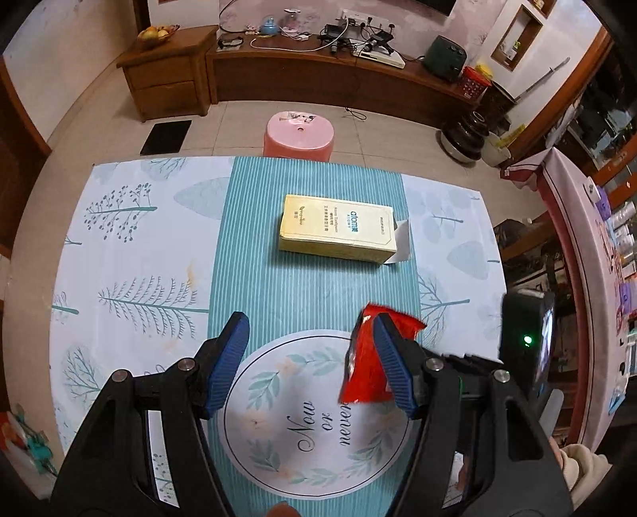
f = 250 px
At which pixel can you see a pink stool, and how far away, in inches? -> (299, 133), 34.5in
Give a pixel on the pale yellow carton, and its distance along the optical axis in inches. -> (339, 229), 9.5in
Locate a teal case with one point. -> No teal case in view, so I can't say.
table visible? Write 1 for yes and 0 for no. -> 1
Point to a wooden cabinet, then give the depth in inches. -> (167, 76), 36.2in
